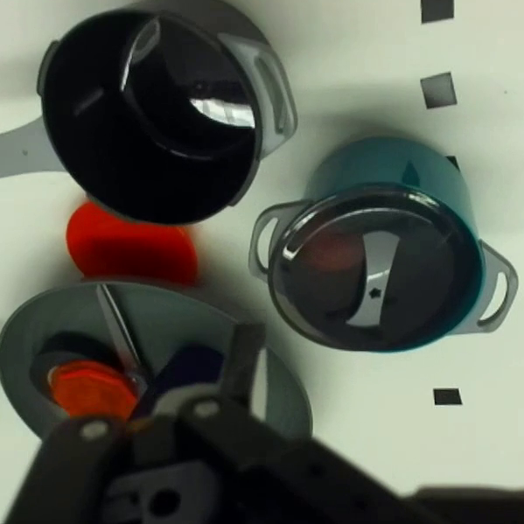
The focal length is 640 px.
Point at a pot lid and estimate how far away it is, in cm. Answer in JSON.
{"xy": [330, 282], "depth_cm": 35.5}
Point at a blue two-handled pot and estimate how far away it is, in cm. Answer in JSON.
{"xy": [391, 166], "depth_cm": 34.2}
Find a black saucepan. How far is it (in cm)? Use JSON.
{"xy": [155, 117], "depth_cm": 39.5}
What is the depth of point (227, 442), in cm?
10.6
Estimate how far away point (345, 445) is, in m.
0.56
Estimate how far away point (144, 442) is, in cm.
11.4
